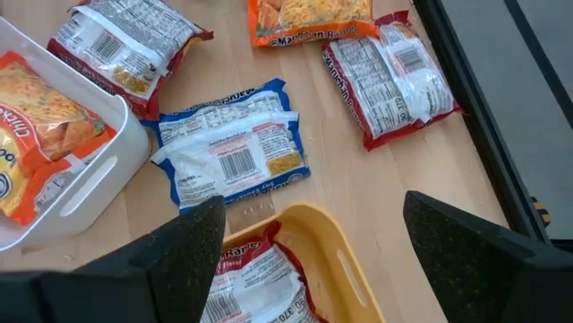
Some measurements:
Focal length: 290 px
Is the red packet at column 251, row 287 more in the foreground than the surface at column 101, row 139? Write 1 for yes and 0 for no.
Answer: 1
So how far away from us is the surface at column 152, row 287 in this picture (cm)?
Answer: 6.3 centimeters.
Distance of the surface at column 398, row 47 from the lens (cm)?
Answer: 31.5 centimeters.
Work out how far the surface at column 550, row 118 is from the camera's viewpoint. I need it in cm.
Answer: 134.6 centimeters.
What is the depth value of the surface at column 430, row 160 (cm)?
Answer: 32.5 centimeters.
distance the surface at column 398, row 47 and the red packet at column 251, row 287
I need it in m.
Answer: 0.282 meters.
